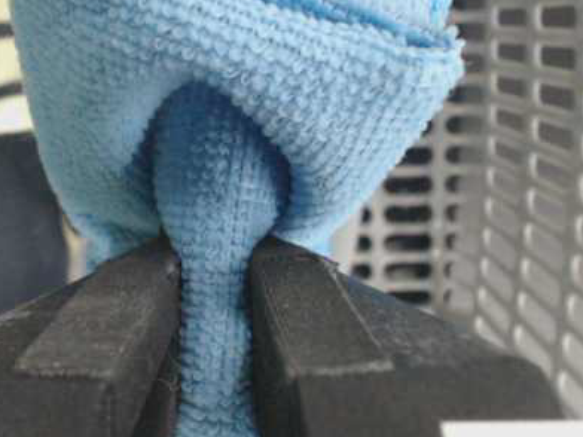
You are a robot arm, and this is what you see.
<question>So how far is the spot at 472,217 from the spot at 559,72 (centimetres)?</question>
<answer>11.6 centimetres.</answer>
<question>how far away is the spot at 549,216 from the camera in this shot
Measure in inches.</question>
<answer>14.4 inches.</answer>
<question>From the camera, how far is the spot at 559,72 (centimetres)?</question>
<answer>33.8 centimetres.</answer>
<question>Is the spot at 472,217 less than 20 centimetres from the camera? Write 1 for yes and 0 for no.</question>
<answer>0</answer>
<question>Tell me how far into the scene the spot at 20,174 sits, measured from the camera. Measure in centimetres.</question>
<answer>31.5 centimetres.</answer>
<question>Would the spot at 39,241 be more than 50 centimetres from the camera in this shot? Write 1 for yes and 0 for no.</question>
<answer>0</answer>
